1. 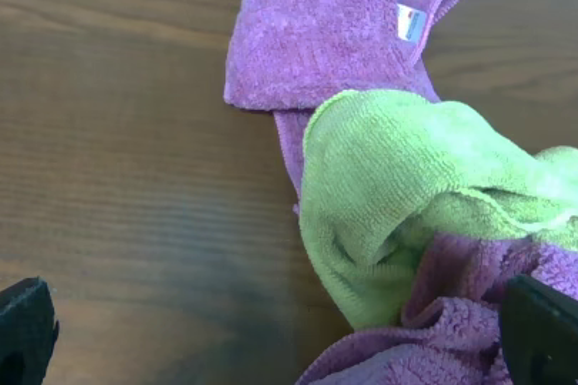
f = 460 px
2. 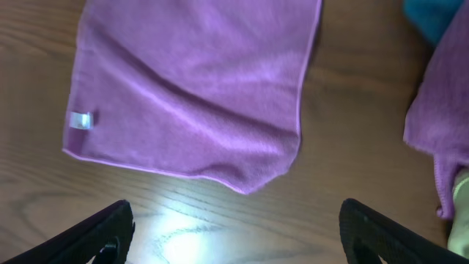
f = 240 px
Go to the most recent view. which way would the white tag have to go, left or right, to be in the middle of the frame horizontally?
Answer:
right
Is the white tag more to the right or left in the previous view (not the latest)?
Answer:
right
